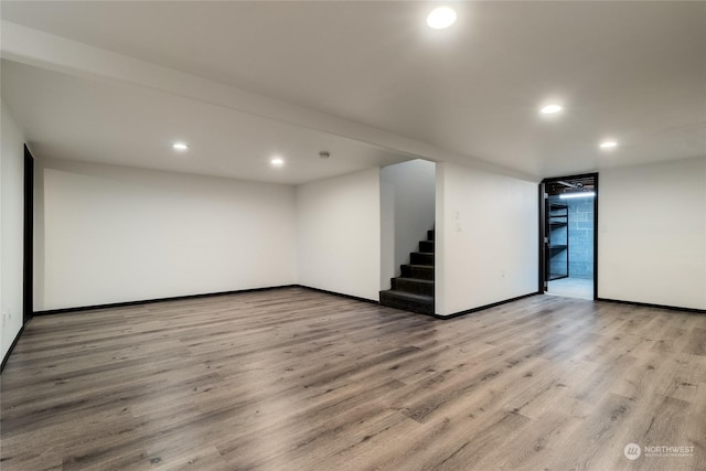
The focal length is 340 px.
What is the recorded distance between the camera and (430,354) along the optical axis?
10.5 feet

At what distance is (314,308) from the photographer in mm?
5273

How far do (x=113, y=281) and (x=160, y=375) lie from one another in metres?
3.35

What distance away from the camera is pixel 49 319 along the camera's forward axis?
4508 millimetres

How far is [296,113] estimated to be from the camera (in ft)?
9.43

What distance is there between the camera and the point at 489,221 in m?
5.27

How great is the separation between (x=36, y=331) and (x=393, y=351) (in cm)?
414

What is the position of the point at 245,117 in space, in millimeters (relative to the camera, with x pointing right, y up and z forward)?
(-994, 1091, 3102)

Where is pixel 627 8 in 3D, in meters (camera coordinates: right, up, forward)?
(1.35, 1.12, 1.66)

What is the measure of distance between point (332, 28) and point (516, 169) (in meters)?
4.70

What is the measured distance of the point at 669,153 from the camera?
15.0 feet

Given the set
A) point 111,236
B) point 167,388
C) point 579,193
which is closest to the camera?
point 167,388

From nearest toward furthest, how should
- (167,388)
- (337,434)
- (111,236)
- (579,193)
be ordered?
(337,434) < (167,388) < (111,236) < (579,193)

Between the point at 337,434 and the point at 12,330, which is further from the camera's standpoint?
the point at 12,330

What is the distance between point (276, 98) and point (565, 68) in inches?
83.2

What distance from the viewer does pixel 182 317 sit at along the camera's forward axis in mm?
4684

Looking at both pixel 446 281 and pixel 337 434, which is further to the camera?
pixel 446 281

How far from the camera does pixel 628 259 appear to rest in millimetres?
5441

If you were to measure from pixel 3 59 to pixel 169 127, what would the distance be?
1430 millimetres

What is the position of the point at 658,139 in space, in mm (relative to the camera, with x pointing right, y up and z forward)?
(3518, 1107, 3871)

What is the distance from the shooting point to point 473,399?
234cm

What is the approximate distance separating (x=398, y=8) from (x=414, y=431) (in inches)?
90.7

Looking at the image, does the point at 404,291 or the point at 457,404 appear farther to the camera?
the point at 404,291
